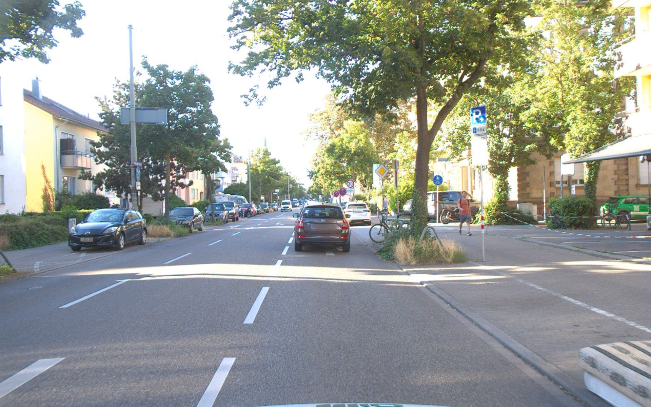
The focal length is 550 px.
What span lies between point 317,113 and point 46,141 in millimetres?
30916

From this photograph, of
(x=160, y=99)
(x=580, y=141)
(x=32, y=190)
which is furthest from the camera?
(x=32, y=190)

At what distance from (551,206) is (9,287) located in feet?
74.9

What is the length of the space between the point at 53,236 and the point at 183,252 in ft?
30.0

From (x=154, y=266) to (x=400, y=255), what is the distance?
6.19 m

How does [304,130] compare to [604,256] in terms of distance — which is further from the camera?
[304,130]

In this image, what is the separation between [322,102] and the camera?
64396mm

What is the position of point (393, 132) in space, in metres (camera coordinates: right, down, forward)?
(6.92, -7.10, 60.29)

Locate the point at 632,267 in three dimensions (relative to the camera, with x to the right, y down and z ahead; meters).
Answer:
(6.09, 1.29, 11.06)

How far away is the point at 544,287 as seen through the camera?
9.28 metres

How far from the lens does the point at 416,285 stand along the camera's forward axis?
10.2 meters

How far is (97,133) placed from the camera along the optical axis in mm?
42200

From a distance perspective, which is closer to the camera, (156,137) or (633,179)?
(156,137)

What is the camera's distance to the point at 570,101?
24.0 metres

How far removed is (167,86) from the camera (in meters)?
28.0

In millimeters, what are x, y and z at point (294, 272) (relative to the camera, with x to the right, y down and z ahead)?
(-787, 1483, 11812)

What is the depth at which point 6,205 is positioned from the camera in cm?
3306

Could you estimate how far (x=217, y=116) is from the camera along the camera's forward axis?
29.1 metres

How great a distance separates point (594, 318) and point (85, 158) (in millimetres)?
41870

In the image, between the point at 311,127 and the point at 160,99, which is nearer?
the point at 160,99

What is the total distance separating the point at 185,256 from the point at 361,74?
7.07m

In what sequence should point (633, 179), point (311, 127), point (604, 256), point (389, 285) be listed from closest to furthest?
point (389, 285) → point (604, 256) → point (633, 179) → point (311, 127)

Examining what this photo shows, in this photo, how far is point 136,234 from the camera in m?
21.5
